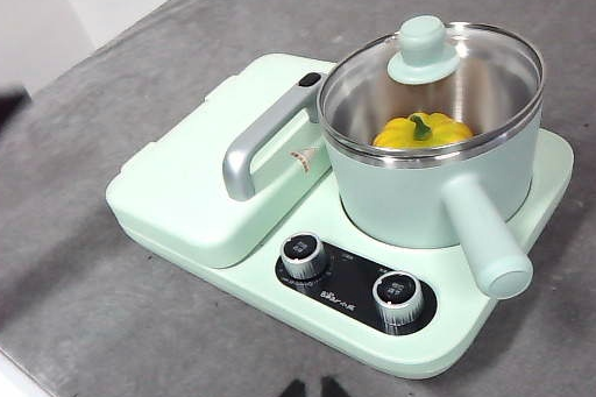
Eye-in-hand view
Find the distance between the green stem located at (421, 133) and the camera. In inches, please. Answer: 15.5 inches from the camera.
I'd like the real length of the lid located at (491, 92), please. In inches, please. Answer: That's around 6.0 inches.
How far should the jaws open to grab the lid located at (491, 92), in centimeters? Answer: 10.0 centimeters
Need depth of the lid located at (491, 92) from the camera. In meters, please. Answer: The depth is 0.394 meters.
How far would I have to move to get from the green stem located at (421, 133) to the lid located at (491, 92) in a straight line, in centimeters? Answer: They're about 6.0 centimeters apart.
